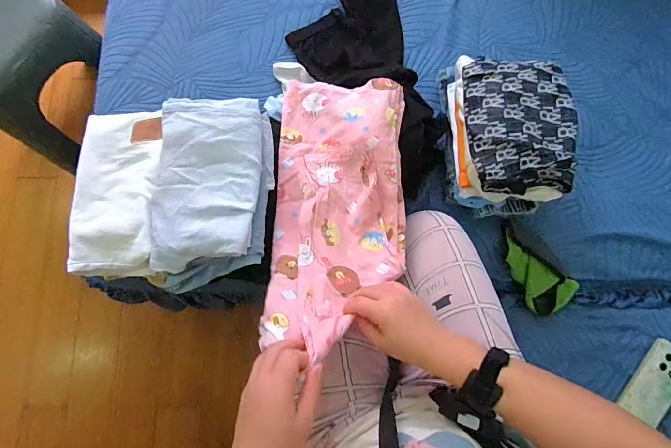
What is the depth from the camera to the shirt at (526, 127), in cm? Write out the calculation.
Edge pixels: (519, 62), (519, 196)
True span across the line of sight ≈ 21.7 cm
Span in the image = 196 − 62 = 134 px
Focal length ≈ 380 px
Distance from the camera = focal length × true span ÷ span in the image = 380 × 21.7 ÷ 134 = 61.5 cm
